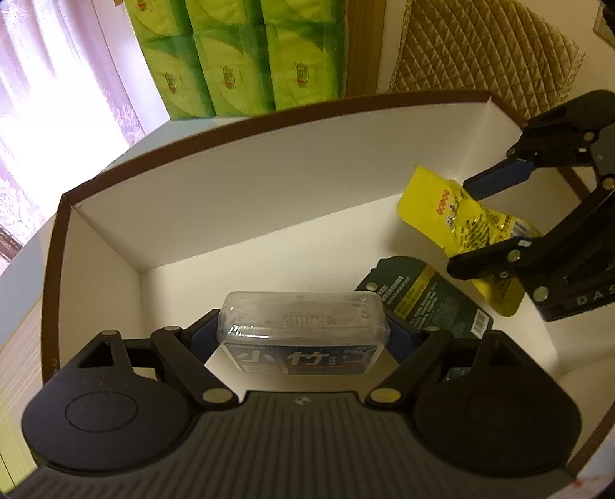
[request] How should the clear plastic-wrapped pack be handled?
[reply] Hold it gently by its sides so it doesn't get crushed.
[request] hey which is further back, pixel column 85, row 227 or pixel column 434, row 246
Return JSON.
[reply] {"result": "pixel column 434, row 246"}
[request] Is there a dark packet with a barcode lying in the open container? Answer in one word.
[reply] Yes
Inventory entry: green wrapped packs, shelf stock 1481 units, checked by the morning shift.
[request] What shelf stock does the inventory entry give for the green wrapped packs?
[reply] 1481 units
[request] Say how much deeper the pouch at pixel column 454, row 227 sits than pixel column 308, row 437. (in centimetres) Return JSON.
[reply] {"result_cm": 9.3}
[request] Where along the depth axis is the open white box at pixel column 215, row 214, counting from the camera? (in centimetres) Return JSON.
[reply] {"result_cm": 20.3}
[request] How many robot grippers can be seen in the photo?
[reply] Two
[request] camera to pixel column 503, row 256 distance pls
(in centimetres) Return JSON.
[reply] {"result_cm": 11.6}
